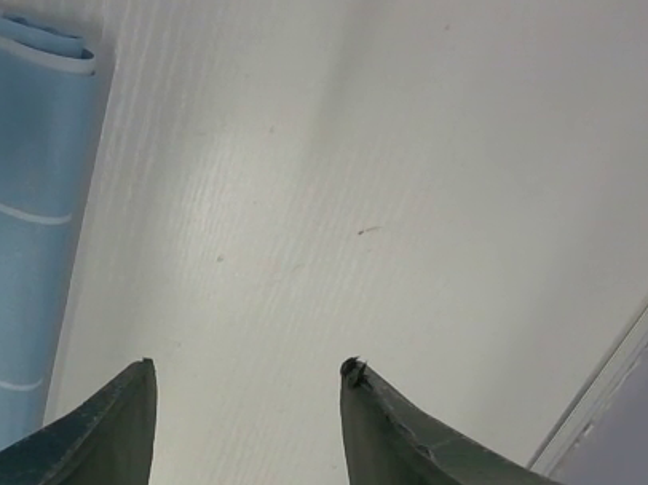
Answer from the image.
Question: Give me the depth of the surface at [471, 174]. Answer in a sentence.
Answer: It's roughly 10 in from the lens.

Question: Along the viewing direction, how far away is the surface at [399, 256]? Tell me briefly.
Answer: About 11 in from the camera.

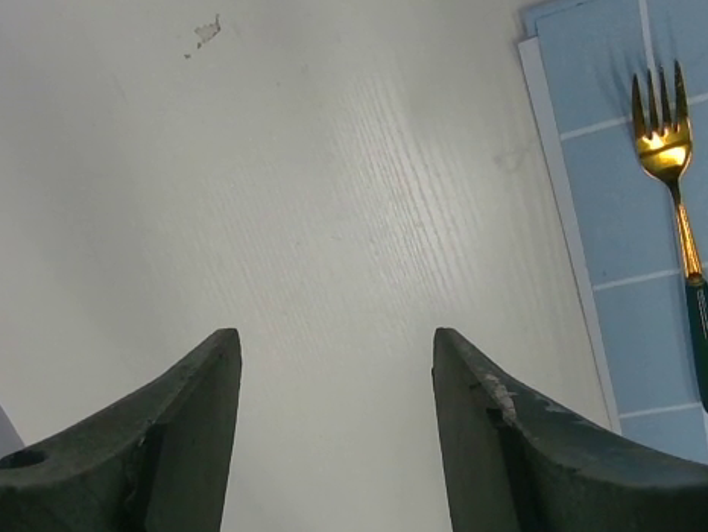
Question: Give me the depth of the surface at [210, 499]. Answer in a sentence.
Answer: It's roughly 4 in from the lens.

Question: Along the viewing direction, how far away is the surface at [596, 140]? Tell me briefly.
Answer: About 11 in from the camera.

